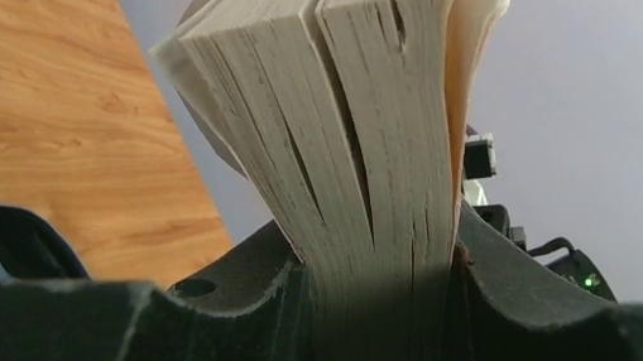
What lateral correction lines the TCP up with the book? Give it in cm. Just the number. Use signs: + is right.

-0.7

What is the distance between the camera and the book? Give it in cm. Just the number.

7.0

